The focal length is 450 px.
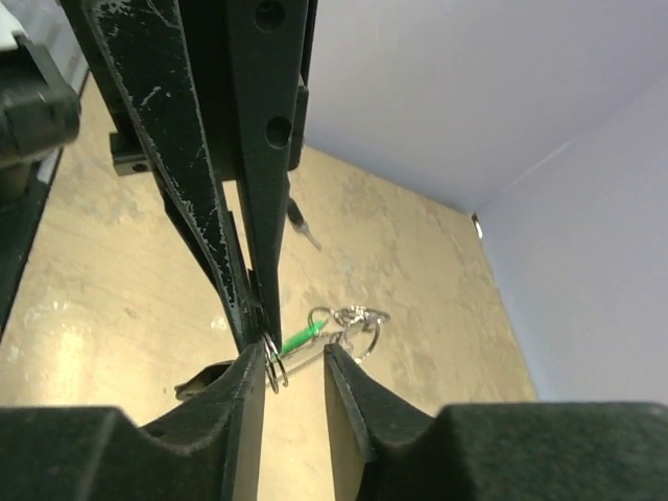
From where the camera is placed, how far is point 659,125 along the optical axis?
719mm

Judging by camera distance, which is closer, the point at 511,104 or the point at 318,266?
the point at 318,266

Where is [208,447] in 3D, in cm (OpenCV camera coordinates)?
(-1.7, 2.6, 5.9)

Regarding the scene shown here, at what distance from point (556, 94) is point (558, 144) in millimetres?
117

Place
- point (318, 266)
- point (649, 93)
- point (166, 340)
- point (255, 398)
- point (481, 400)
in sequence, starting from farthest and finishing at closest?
point (649, 93), point (481, 400), point (318, 266), point (166, 340), point (255, 398)

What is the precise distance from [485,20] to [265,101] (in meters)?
0.61

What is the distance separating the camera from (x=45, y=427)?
0.03 m

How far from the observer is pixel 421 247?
29.73 inches

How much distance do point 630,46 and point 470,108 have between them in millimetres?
234

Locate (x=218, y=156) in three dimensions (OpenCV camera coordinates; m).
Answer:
(-0.038, -0.031, 0.147)

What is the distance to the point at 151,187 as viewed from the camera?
493 millimetres

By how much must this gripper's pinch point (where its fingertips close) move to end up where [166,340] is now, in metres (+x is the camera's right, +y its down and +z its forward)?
(-0.143, 0.056, 0.261)

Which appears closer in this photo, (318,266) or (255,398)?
(255,398)

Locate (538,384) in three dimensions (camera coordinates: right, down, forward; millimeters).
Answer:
(325, 215, 743)

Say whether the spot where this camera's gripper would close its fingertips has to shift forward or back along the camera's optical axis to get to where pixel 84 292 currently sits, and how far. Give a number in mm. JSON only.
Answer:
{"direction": "forward", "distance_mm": 239}

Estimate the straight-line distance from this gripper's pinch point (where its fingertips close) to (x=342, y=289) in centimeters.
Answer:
44.2

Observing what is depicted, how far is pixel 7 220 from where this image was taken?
37.1 cm

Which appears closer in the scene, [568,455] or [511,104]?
[568,455]

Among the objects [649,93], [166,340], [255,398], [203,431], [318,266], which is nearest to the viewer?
[203,431]

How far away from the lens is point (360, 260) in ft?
2.10

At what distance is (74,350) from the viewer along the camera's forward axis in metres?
0.36

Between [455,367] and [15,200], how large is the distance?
0.56 m

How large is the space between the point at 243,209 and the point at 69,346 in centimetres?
29.5

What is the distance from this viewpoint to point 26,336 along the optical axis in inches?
13.40

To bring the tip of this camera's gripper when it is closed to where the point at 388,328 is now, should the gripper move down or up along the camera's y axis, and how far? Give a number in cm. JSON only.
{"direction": "down", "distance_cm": 7.4}

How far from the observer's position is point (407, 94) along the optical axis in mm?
707

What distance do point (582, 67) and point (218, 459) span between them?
815mm
